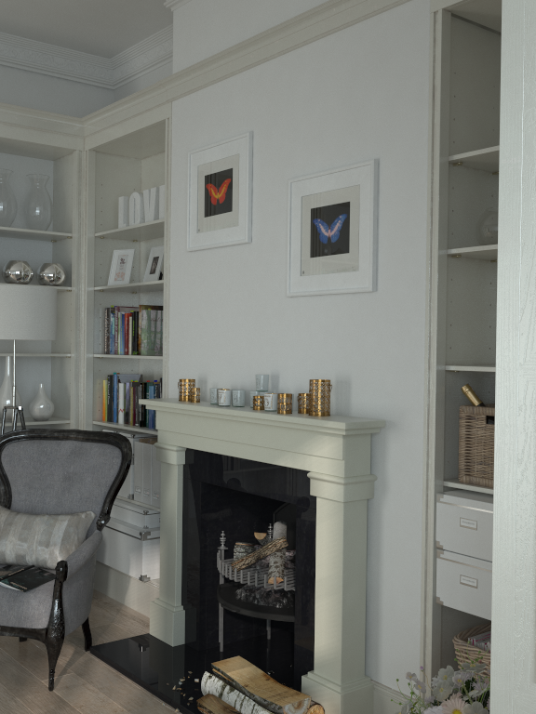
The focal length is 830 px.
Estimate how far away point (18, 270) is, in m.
4.842
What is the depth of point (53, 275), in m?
4.972
